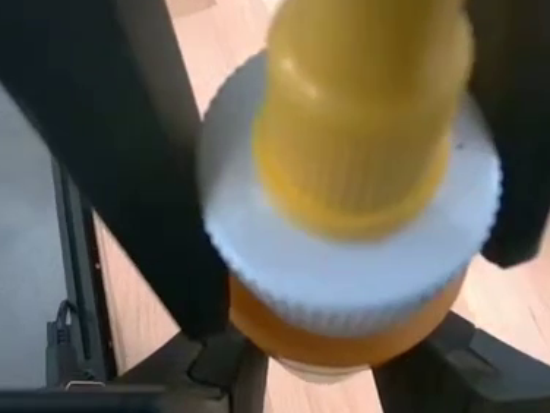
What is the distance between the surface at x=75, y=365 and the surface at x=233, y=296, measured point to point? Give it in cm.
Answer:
Somewhere around 30.2 cm.
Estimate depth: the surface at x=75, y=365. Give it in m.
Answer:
The camera is 0.317 m from the surface at x=75, y=365.
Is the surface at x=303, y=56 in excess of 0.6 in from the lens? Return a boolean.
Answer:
true
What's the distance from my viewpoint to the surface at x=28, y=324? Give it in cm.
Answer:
I'd say 121.6 cm.
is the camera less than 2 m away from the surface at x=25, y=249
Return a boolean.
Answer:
true
